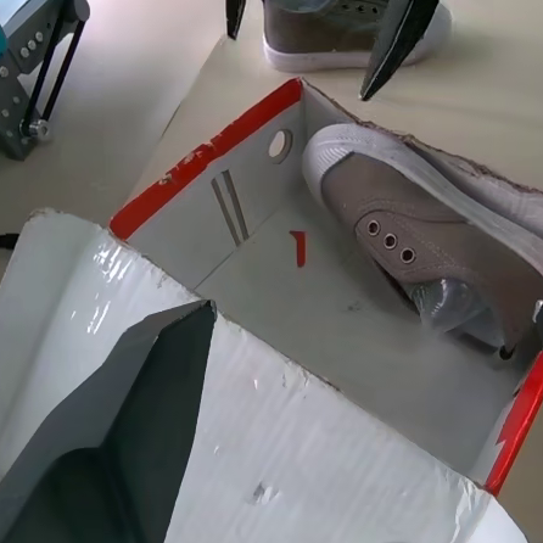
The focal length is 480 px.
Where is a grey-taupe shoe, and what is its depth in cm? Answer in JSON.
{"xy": [474, 270], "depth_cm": 22.6}
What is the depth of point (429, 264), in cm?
23.2
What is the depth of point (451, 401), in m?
0.252
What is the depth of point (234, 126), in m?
0.257
